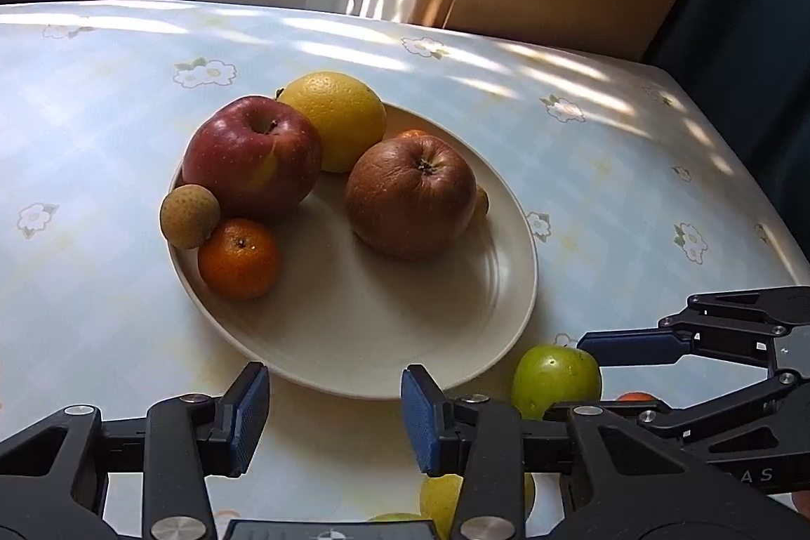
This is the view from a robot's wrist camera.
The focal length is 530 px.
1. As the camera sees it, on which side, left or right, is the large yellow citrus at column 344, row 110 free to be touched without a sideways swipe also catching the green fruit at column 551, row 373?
Left.
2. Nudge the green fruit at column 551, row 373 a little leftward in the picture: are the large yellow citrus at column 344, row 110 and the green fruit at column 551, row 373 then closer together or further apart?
Closer together.
